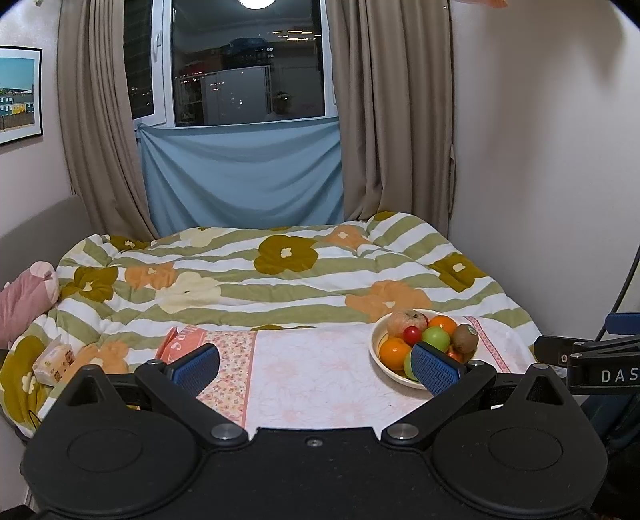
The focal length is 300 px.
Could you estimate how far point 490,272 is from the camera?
1276mm

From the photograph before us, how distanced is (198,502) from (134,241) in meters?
1.715

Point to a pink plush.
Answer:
(24, 300)

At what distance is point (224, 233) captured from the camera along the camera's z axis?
1.339 m

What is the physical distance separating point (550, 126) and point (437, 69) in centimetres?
73.1

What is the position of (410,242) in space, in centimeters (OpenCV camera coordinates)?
(42.2, -16.2, 126.4)

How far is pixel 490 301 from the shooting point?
84.1 cm

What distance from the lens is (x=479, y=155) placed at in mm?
1192

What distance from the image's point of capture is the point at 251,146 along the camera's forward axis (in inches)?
58.49

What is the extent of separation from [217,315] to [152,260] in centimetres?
54.5

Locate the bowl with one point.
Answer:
(378,340)

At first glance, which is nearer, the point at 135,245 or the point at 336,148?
the point at 135,245

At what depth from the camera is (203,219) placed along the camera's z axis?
1638mm

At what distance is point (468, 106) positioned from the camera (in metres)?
1.157

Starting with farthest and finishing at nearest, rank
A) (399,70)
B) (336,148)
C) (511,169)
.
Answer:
(336,148), (399,70), (511,169)

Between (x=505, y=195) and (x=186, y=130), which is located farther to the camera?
(x=186, y=130)

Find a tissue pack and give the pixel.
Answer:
(54,361)

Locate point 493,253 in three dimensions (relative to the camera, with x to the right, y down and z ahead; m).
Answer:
(0.847, -0.121, 1.228)

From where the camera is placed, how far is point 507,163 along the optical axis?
1.012 meters

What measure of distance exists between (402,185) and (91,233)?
1734 millimetres
